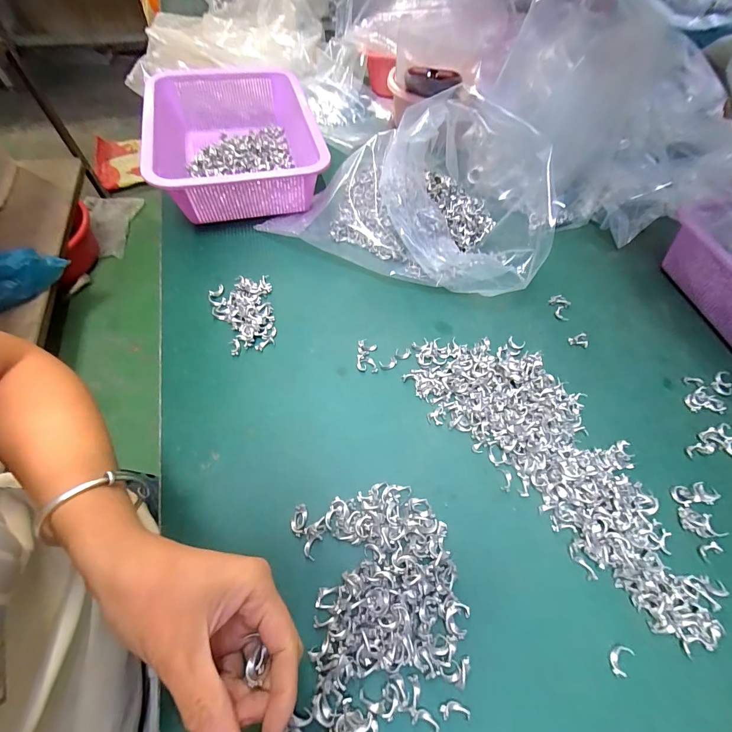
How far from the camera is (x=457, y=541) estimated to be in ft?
0.972

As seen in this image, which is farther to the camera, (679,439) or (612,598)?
(679,439)

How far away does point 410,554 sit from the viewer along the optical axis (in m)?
0.283

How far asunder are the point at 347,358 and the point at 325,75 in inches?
21.03

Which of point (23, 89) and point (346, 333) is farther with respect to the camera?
point (23, 89)

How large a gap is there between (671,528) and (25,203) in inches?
72.02

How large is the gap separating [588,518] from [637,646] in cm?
8.8

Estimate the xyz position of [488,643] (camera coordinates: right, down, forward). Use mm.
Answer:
(90, 204, 262)

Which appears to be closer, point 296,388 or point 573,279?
point 296,388

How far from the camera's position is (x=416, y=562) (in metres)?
0.281

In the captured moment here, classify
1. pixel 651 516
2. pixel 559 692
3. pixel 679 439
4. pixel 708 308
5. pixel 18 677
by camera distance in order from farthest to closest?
pixel 708 308 > pixel 679 439 > pixel 651 516 > pixel 559 692 > pixel 18 677

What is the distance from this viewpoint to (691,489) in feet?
1.073

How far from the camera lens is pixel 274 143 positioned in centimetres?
57.9

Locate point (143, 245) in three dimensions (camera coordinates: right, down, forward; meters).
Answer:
(-0.936, -0.506, 1.495)

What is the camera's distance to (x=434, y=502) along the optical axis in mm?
314

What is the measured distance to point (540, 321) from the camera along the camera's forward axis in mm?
429

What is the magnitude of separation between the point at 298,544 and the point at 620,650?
0.829ft

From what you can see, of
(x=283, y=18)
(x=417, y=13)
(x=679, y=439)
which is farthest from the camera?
(x=283, y=18)

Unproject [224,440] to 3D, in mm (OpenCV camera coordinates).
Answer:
(-132, 70, 334)

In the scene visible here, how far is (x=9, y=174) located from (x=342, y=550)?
67.66 inches

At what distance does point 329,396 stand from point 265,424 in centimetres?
6.9

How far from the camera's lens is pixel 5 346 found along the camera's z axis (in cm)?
26.7

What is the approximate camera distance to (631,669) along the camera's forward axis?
25.7 cm
